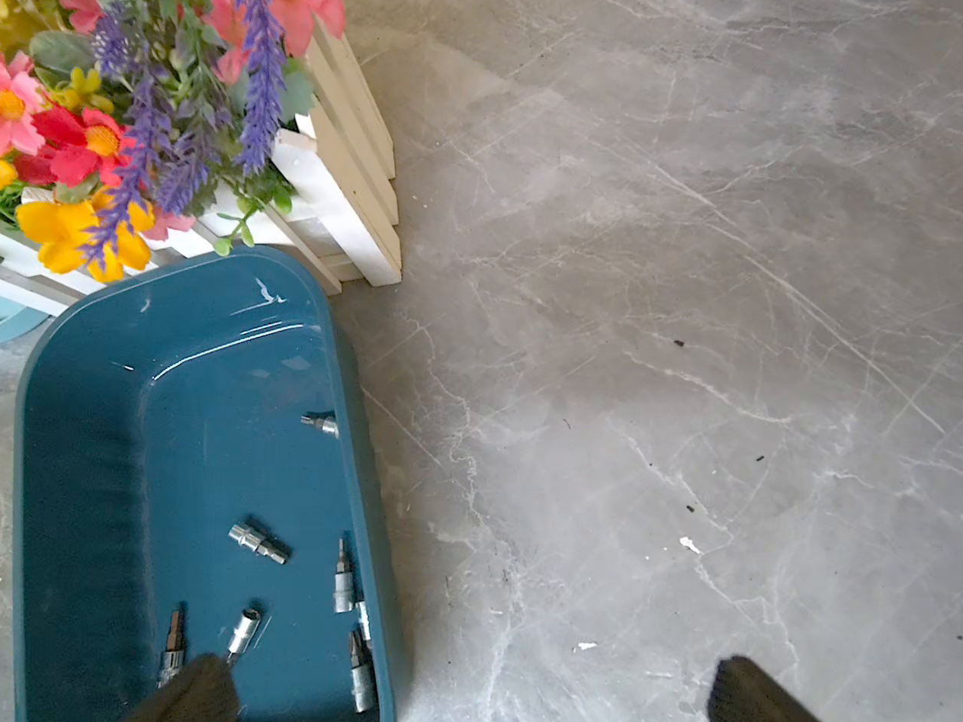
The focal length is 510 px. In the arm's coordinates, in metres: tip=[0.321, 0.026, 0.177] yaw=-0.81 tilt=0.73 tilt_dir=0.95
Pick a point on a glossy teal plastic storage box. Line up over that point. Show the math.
Glossy teal plastic storage box: pixel (180, 373)
Spot straight below the gripper: (522, 588)
Error right in the picture ≈ -0.205 m
Error up in the picture ≈ 0.111 m
Picture right, in the arm's axes = (cos(yaw), sin(yaw)) = (cos(-0.81), sin(-0.81)) = (0.689, -0.724)
Picture up, in the arm's axes = (-sin(yaw), cos(yaw)) = (0.724, 0.689)
Move = error right × picture right + error up × picture up = -0.205 × (0.689, -0.724) + 0.111 × (0.724, 0.689) = (-0.061, 0.225) m
Goal = tip + move = (0.321, 0.026) + (-0.061, 0.225) = (0.260, 0.251) m
Length of the move = √((-0.061)² + 0.225²) = 0.233 m
Lined up before moving (within 0.02 m)? 0.233 ≥ 0.02, so no
